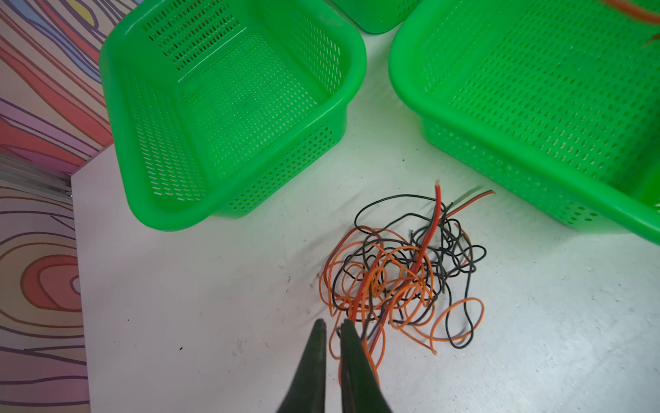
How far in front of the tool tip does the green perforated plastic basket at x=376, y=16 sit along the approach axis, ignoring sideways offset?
31.9 cm
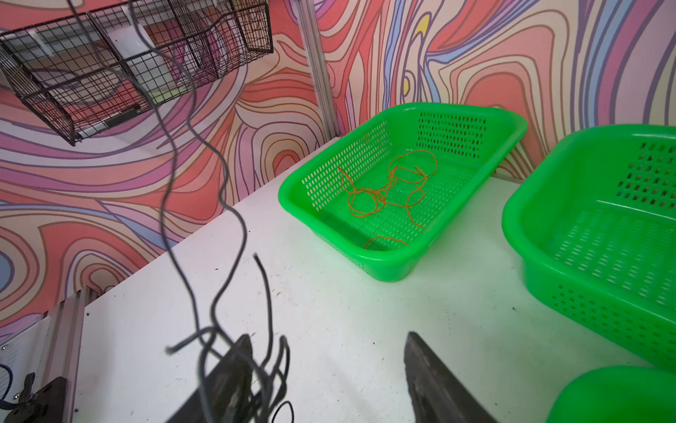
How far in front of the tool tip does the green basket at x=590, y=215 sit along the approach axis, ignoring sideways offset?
22.3 cm
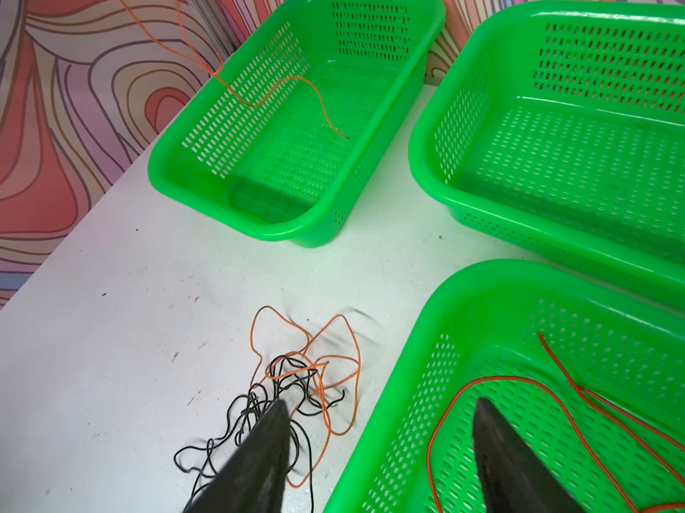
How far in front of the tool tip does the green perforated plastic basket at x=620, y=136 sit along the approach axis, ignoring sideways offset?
29.5 cm
